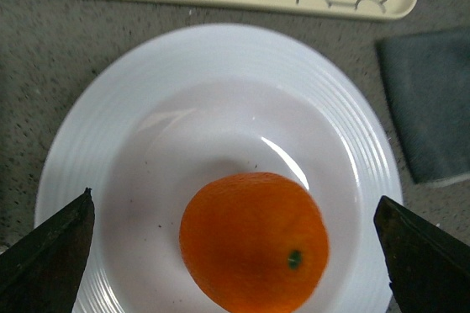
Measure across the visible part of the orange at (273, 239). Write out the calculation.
Physical span ≈ 6.4 cm
Edges: (187, 270), (322, 222)
Span in the image = √((322 - 187)² + (270 - 222)²) = 143 px
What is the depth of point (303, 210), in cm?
14.6
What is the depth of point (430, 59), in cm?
27.0
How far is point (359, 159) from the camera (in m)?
0.21
